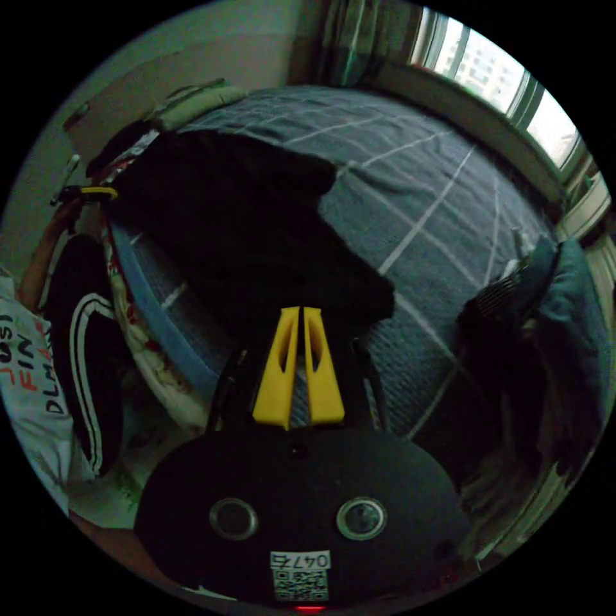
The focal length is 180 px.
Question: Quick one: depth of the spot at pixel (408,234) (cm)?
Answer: Approximately 29.4cm.

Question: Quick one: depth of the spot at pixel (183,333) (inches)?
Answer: It's roughly 8.7in from the lens.

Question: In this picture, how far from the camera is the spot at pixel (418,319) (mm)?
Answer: Around 252mm.

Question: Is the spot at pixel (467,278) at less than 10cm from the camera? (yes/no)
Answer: no

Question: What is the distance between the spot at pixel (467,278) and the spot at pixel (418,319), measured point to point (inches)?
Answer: About 6.8in, straight-line.

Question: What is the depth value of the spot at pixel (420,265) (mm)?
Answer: 277mm.

